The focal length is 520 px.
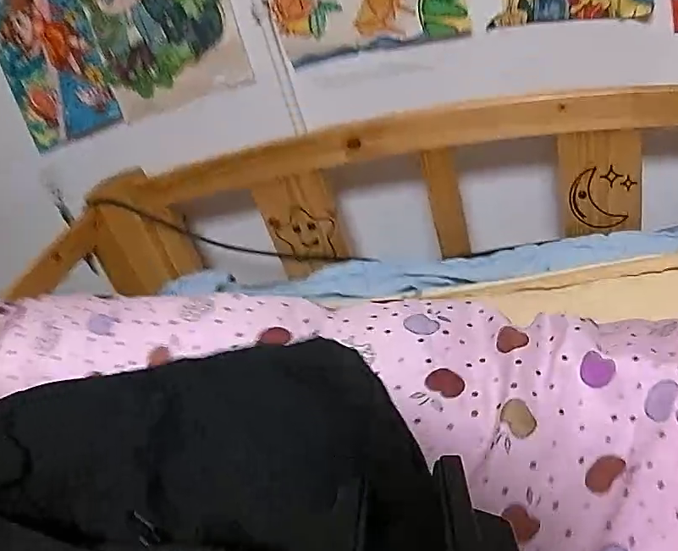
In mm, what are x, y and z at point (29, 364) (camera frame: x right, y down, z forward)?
(-191, 47, 275)

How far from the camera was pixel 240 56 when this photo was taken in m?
0.72

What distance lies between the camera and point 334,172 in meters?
0.76

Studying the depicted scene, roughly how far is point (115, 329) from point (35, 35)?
0.77 meters

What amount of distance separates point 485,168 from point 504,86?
119 mm

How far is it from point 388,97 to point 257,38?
209 mm

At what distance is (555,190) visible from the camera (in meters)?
0.69

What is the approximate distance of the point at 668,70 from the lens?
57.1 cm

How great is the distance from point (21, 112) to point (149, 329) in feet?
2.73

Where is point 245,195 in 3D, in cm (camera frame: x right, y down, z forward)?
(-14.6, -12.5, 80.2)

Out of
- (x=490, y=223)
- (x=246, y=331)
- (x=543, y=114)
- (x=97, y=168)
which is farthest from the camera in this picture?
(x=97, y=168)

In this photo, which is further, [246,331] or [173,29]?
[173,29]

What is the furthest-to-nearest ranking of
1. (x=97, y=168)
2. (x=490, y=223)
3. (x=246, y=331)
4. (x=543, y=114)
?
1. (x=97, y=168)
2. (x=490, y=223)
3. (x=543, y=114)
4. (x=246, y=331)

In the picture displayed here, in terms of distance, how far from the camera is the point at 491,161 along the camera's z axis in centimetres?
69.2

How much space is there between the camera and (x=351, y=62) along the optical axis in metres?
0.69

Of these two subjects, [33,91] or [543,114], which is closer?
[543,114]

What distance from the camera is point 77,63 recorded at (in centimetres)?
75.8

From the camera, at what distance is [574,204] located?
0.68m

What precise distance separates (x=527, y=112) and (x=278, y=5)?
1.217 feet

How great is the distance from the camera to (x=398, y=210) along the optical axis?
769mm

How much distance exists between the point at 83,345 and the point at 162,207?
56.8 cm

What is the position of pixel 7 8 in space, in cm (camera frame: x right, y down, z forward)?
(-60.5, -49.9, 70.9)
